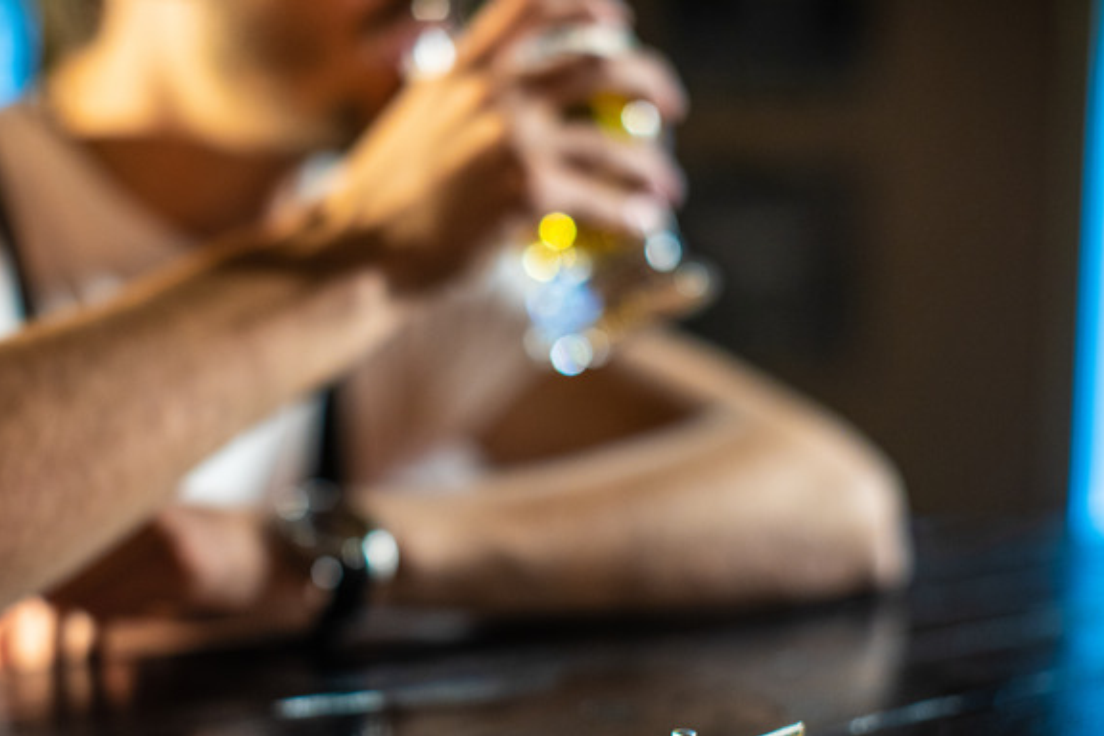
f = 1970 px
Query: Please report the distance between the lens and the surface at <275, 54>. Answer in a sentence.
Result: Along the camera's viewing axis, the surface at <275, 54> is 106.6 centimetres out.
Query: Give me the depth of the wristwatch. Answer in a sentence.
Result: Along the camera's viewing axis, the wristwatch is 91.0 centimetres out.
Query: Is the gap between the camera and the surface at <221, 612> smaller than 39 centimetres? Yes or no?
Result: No
Query: What's the depth to the surface at <321, 336>? Use a full sentence.
Result: The distance between the camera and the surface at <321, 336> comes out to 85.8 centimetres.
Query: Is the surface at <334, 608> less than 70 centimetres out from the lens? Yes or no?
Result: No
Query: distance between the wristwatch near <334, 551> and the surface at <275, 54>? Answer in a sentence.
Result: Going straight from the wristwatch near <334, 551> to the surface at <275, 54> covers 30.4 centimetres.
Query: Tell me how far it is between the surface at <334, 608> and the surface at <221, 612>. Answer in a sentence.
Result: In the real scene, the surface at <334, 608> and the surface at <221, 612> are separated by 5.1 centimetres, point to point.
